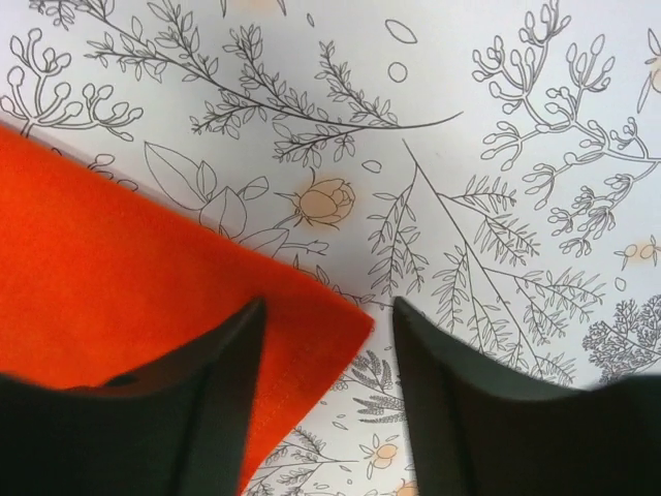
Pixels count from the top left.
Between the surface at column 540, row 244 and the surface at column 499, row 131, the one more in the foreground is the surface at column 499, row 131.
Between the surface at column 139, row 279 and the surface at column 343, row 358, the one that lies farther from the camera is the surface at column 343, row 358.
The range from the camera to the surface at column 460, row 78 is 13.2 centimeters.
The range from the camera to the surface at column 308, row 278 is 15.2 centimeters.
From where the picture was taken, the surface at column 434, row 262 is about 16.0 centimeters away.
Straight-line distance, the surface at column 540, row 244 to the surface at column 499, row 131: 5.3 centimeters.
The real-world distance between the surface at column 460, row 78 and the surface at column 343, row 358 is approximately 11.3 centimeters.
